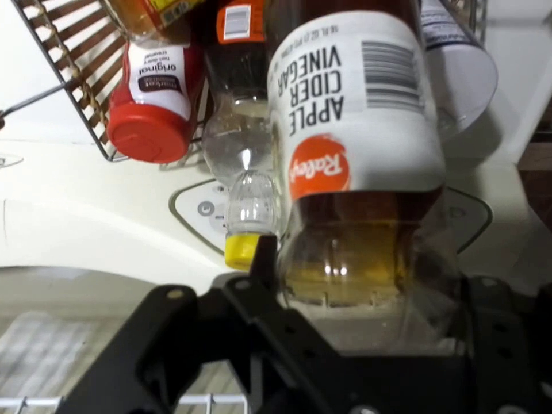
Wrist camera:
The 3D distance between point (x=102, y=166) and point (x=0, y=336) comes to 43.2 centimeters.
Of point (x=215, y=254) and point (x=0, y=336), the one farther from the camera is point (x=0, y=336).
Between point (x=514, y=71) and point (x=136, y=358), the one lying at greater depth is point (x=514, y=71).
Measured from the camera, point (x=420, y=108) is 13.4 centimeters away.
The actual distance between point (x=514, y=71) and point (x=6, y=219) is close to 57.9 centimeters.
